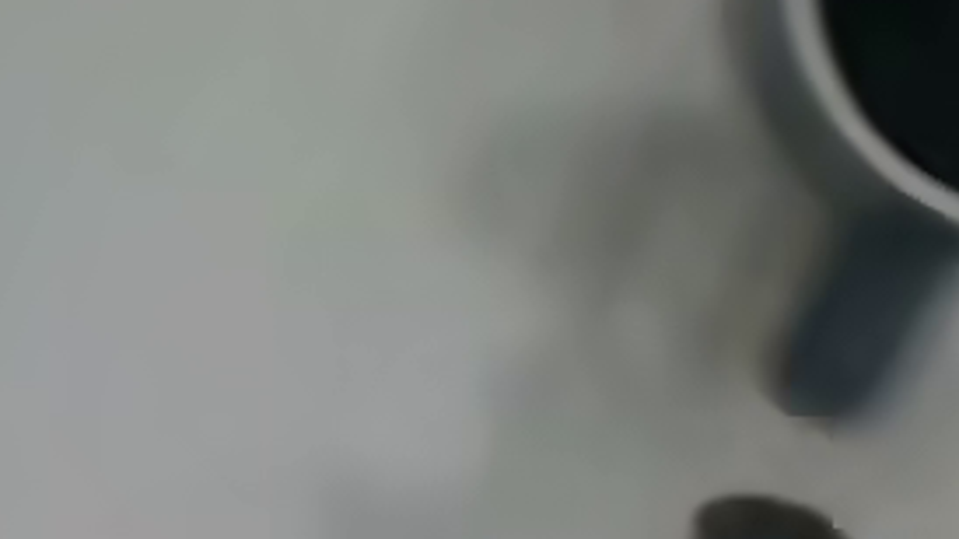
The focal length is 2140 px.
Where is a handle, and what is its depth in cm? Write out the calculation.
Location: (890, 260)
Endpoints: (809, 291), (912, 342)
Apparent size = √((912 − 809)² + (342 − 291)²) = 115 px
True size ≈ 2.0 cm
Depth = focal length × true size / apparent size = 2140 × 2.0 / 115 = 37.2 cm
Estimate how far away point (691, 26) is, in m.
0.408
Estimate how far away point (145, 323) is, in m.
0.428
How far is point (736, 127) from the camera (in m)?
0.406
